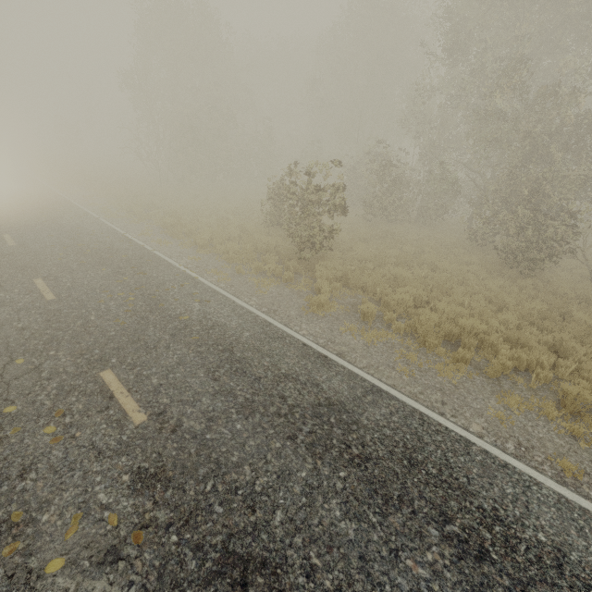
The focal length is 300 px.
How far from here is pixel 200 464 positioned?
13.0 feet

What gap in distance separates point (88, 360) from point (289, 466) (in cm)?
421

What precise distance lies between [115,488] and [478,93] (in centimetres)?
1994

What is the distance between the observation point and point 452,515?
3.71 meters

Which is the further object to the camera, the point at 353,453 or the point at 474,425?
the point at 474,425

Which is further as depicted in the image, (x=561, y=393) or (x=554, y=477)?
(x=561, y=393)

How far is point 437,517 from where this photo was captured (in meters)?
3.66

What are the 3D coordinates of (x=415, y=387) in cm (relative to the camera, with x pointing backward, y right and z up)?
(-605, 245, -186)

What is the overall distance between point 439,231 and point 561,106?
8.03 m

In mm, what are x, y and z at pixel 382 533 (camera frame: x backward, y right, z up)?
(-3438, 1004, -2755)

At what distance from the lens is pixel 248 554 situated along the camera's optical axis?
3135 millimetres

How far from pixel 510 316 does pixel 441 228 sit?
13780mm

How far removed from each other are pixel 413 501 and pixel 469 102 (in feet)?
58.2

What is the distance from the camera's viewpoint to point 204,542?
3195mm

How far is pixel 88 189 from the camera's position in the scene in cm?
2127

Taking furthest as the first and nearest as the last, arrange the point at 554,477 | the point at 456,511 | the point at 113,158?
the point at 113,158 → the point at 554,477 → the point at 456,511

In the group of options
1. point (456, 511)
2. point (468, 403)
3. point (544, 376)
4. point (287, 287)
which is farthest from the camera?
point (287, 287)

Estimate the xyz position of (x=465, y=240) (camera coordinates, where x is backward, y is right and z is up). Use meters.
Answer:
(-16.86, 9.67, 3.13)

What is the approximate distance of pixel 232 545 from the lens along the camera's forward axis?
319 centimetres

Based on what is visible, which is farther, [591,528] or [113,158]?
[113,158]

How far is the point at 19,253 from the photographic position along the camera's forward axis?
9523 mm

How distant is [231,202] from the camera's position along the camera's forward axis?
68.2 feet

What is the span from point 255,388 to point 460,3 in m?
18.6
